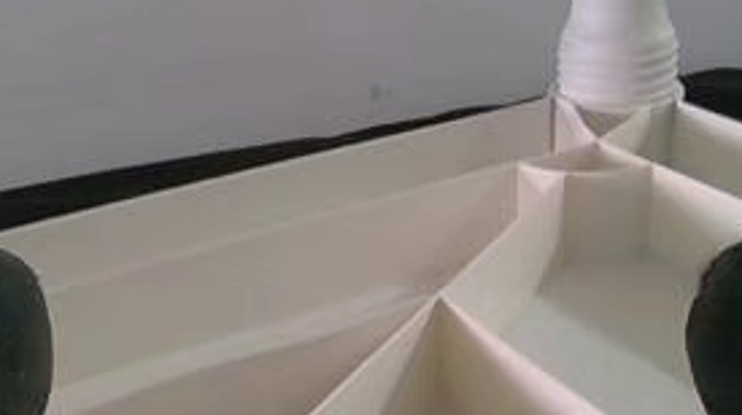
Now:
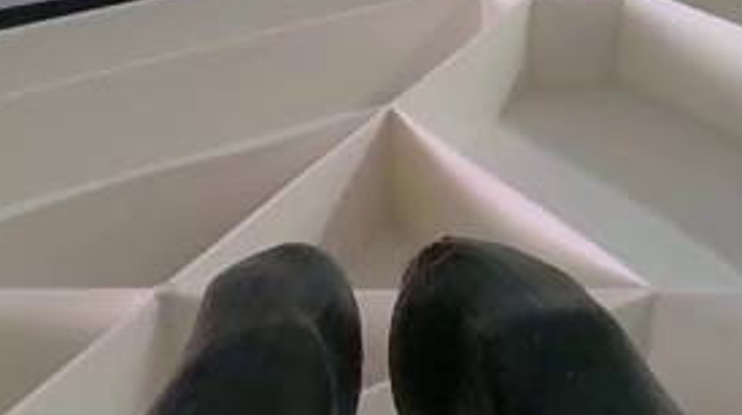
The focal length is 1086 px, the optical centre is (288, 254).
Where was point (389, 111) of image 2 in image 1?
[438, 301]
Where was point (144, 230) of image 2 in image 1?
[210, 411]
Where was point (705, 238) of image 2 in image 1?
out of view
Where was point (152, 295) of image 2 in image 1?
out of view
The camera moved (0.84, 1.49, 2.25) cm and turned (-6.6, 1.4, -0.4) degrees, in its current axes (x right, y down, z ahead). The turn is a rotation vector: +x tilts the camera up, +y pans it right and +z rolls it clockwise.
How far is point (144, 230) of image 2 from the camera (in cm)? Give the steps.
Same point in image 1: (210, 411)
Lens distortion: small
Corrected for the turn = (210, 411) rotated by (6.6, -1.4, 0.4) degrees = (183, 284)
Disparity in y = 284 - 230 = 54 px
Pixels from centre = 284 - 254 = 30 px
Depth = (focal length * move down - pixels from centre * move ahead) / disparity = (1086 * 1.49 - 30 * 2.25) / 54 = (1618.14 - 67.5) / 54 = 1550.64 / 54 = 28.7 cm
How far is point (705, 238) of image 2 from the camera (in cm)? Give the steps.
Same point in image 1: out of view, so can't triangulate
Estimated depth ≈ 27.6 cm
